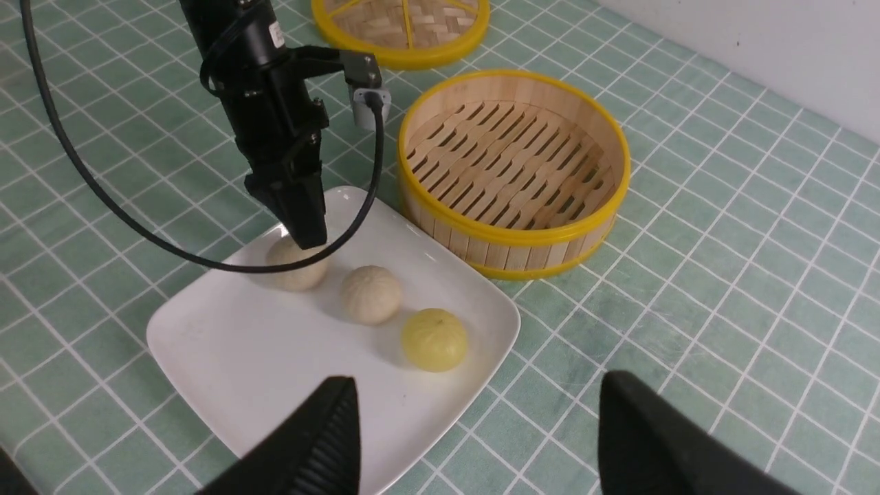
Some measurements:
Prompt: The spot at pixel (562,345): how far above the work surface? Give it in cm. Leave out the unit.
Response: 0.0

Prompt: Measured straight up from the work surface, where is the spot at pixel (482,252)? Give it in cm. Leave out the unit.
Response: 3.4

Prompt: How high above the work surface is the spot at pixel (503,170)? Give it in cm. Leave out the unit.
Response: 2.6

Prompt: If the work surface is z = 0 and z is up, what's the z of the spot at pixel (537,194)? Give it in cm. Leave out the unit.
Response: 2.5

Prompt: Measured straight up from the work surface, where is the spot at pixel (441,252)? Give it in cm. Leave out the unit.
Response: 2.0

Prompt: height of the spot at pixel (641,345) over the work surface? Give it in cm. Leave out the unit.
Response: 0.0

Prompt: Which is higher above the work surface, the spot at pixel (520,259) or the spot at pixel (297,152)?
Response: spot at pixel (297,152)

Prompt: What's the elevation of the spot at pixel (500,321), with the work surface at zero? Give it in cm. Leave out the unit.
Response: 1.6

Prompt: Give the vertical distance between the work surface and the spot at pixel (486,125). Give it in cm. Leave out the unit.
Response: 3.0

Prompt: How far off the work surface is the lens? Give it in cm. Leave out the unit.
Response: 47.5

